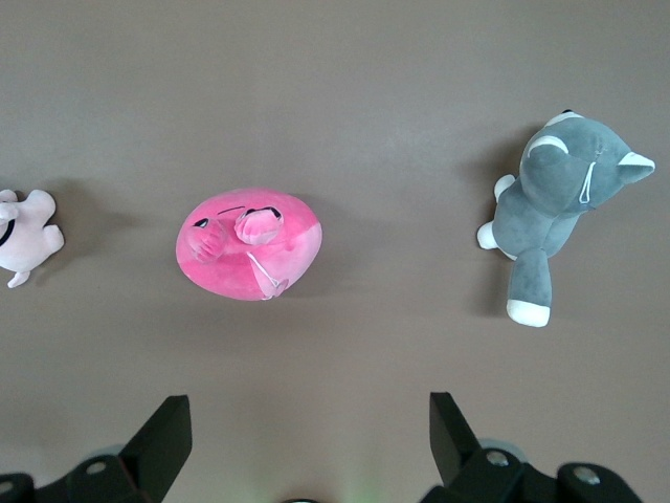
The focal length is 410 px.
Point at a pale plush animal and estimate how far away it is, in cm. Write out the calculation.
Pixel: (28, 243)
Edge pixels: (31, 192), (31, 269)
Size in pixels = 269 - 192 = 77 px
Actual size ≈ 11.3 cm
Distance from the camera = focal length × actual size / size in pixels = 410 × 11.3 / 77 = 60.2 cm
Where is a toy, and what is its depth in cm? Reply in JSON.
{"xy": [576, 162], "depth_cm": 43.9}
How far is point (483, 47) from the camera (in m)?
0.559
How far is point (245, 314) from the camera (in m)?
0.632
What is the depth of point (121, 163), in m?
0.599
